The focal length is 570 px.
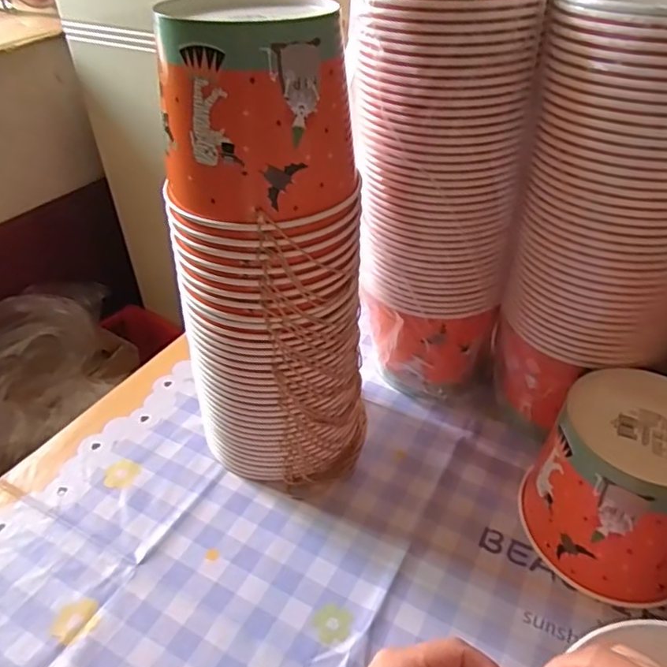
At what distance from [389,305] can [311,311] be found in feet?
0.475

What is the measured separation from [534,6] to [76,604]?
1.960ft

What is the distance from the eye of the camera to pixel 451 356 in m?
0.631

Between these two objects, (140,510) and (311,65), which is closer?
(311,65)

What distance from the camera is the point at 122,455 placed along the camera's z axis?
62.7 cm

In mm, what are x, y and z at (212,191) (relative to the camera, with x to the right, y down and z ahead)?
(-88, -103, 416)

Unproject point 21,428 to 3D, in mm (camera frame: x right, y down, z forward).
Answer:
(-430, 130, 820)

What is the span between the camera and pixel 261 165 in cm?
40.1

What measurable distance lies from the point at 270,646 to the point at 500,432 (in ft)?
1.044

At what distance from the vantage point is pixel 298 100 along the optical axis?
0.386 metres

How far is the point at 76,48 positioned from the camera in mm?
938

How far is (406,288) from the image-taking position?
57.3 centimetres

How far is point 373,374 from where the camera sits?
721 mm

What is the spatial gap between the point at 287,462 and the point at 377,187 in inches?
11.11

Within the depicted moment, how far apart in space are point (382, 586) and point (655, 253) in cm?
35.8

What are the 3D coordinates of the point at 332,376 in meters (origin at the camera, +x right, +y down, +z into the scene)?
(-0.001, 0.040, 0.538)

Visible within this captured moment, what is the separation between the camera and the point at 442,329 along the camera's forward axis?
599mm

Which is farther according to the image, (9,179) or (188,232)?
(9,179)

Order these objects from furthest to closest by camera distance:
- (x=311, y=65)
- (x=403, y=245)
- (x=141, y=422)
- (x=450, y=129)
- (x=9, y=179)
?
(x=9, y=179) > (x=141, y=422) > (x=403, y=245) > (x=450, y=129) > (x=311, y=65)

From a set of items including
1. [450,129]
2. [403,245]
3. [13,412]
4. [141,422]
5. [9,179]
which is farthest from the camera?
[9,179]

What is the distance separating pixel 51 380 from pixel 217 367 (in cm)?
58.4

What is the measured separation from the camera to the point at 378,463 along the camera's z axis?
2.007 feet

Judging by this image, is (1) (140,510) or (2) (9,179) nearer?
(1) (140,510)
